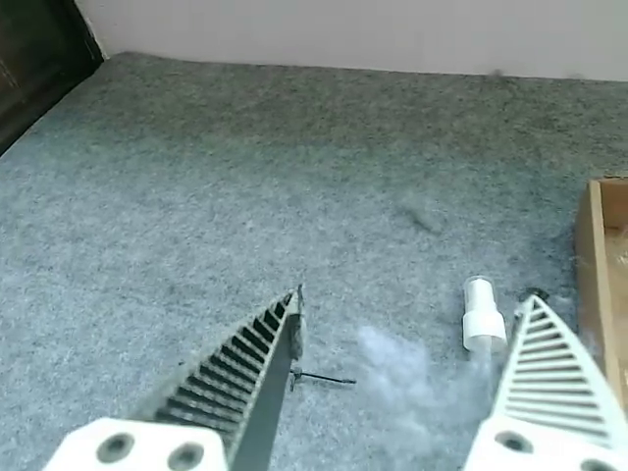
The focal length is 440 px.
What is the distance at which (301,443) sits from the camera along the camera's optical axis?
23.6 centimetres

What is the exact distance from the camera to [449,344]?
25.7 cm

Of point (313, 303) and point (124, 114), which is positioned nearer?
point (313, 303)

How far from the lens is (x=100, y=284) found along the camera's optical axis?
0.324 metres

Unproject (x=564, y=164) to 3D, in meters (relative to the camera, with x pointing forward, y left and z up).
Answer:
(0.328, -0.185, 0.052)

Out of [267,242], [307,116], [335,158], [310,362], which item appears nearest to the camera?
[310,362]

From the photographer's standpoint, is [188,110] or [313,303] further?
[188,110]

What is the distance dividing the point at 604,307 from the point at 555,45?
256 mm

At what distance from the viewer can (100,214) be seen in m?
0.370

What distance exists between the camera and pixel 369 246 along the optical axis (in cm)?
30.9

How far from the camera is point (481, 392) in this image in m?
0.238

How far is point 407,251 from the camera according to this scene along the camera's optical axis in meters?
0.301

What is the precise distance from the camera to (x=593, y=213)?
250mm

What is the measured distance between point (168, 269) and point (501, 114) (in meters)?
0.296

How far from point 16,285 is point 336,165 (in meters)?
0.263

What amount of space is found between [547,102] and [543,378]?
35.2cm

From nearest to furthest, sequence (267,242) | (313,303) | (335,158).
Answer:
(313,303), (267,242), (335,158)

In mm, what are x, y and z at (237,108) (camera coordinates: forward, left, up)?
(433, 73, 123)

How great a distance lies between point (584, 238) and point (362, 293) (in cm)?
13.4

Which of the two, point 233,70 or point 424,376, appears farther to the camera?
point 233,70

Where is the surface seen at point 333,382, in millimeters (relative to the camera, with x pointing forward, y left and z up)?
(253, -11, -84)

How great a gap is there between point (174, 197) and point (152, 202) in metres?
0.018

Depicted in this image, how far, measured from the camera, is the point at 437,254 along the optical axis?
296 millimetres
